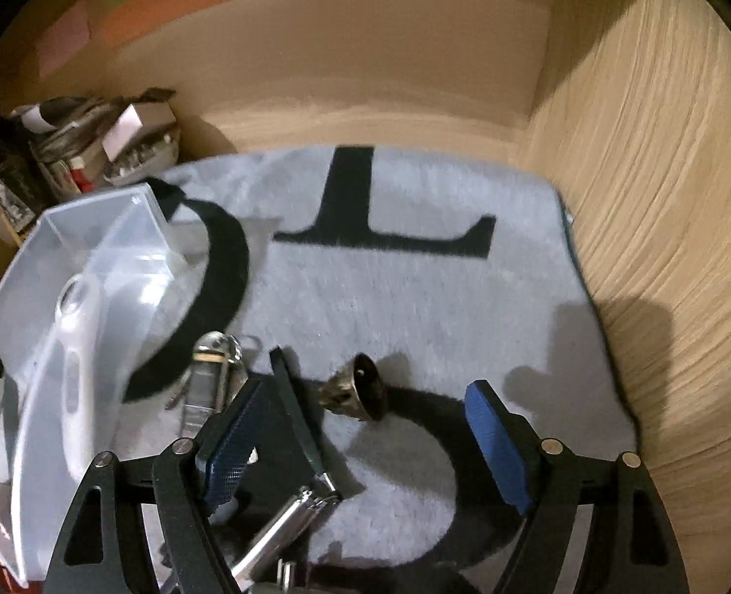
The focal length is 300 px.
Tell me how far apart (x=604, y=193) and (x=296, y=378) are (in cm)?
25.2

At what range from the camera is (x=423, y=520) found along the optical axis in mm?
114

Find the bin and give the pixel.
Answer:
(94,256)

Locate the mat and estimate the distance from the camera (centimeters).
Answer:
[424, 286], 19.9 centimeters

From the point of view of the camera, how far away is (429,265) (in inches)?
8.25

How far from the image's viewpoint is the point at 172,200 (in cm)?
26.0

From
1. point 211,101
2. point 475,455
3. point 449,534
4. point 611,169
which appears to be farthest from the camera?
point 211,101

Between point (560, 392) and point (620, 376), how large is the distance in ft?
0.180

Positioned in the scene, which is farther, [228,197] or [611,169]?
[228,197]

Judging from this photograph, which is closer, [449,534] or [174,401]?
[449,534]

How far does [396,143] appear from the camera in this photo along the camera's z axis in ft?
1.081

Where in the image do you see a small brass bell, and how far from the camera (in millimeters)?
(358,388), 138 millimeters

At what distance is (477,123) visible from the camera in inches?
11.61

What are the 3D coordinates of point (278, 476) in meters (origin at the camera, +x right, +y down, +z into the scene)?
(-0.043, 0.089, 0.128)

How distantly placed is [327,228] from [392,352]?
11.4cm

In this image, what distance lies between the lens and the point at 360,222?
0.769 ft

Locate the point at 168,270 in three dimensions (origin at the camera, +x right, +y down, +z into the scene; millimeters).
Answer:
(-153, -22, 199)

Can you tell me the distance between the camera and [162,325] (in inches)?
7.00

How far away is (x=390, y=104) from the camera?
0.955ft

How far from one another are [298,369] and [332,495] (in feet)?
0.237
